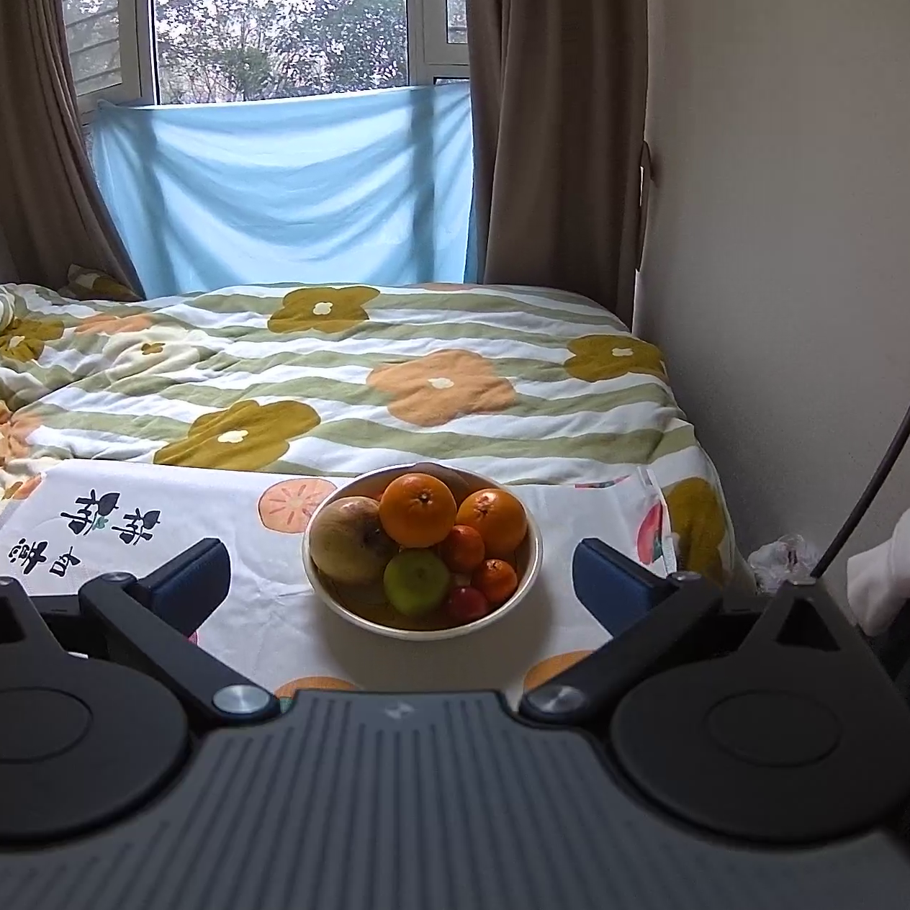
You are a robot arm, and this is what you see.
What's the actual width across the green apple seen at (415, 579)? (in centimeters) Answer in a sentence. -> A gripper closing on the green apple seen at (415, 579) needs an opening of about 5.0 centimetres.
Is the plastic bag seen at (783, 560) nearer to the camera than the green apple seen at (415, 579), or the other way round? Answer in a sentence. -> Comparing the green apple seen at (415, 579) with the plastic bag seen at (783, 560), the nearer to the camera is the green apple.
